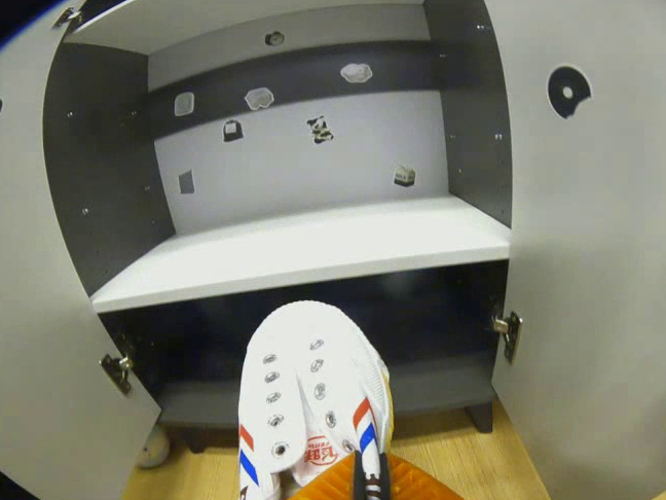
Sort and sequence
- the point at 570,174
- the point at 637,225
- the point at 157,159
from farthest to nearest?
the point at 157,159
the point at 570,174
the point at 637,225

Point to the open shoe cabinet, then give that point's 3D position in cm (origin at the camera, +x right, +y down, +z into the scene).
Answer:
(302, 250), at (-3.1, 0.0, 32.8)

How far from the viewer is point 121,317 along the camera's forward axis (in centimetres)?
36.2

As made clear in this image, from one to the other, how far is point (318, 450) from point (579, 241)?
0.21m

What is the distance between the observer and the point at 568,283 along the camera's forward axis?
190 mm

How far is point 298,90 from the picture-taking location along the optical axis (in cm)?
44.8

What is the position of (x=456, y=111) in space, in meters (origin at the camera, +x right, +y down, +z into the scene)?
(0.161, -0.224, 0.392)

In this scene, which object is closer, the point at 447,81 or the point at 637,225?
the point at 637,225

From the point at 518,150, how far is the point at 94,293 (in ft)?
1.61

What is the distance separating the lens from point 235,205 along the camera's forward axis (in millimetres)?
525

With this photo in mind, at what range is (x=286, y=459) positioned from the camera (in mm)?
118

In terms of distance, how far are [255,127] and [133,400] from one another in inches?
18.63

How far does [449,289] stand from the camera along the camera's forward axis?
57.2 cm

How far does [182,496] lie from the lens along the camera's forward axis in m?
0.33

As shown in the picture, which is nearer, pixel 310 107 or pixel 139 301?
pixel 139 301

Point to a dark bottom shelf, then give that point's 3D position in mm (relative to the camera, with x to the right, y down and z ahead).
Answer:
[439,386], at (131, 189, 356)

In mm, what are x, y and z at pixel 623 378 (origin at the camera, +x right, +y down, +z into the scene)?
(177, 80, 125)

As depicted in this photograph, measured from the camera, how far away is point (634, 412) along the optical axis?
10.6 cm

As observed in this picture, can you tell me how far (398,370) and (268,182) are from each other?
375mm
